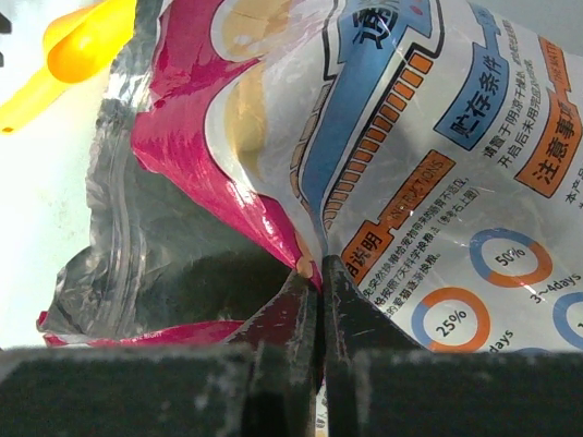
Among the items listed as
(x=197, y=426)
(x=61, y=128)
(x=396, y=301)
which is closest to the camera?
(x=197, y=426)

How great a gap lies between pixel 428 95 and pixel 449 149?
0.051 ft

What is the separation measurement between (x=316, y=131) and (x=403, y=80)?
25mm

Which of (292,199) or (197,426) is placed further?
(292,199)

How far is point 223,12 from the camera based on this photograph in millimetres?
143

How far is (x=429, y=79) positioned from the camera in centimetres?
11.3

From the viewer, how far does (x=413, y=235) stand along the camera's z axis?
132mm

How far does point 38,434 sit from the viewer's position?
0.03 metres

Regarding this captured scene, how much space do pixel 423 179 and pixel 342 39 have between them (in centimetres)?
4.2

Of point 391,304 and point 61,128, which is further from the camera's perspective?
point 61,128

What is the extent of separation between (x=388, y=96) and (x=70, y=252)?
1.460 ft

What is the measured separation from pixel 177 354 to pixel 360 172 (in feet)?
0.32

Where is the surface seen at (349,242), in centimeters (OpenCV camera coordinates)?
(1.7, 0.7, 13.5)

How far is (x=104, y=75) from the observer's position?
475mm

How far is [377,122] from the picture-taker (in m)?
0.12

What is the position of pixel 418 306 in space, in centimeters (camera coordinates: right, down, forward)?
(3.8, 2.6, 13.9)

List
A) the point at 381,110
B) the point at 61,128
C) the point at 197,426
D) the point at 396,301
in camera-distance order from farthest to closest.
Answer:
the point at 61,128 → the point at 396,301 → the point at 381,110 → the point at 197,426

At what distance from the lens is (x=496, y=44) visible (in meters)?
0.12

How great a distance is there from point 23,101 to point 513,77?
1.645 feet

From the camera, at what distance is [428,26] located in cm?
11.3

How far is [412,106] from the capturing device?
0.12m

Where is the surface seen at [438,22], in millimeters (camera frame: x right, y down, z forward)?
(37, -50, 115)
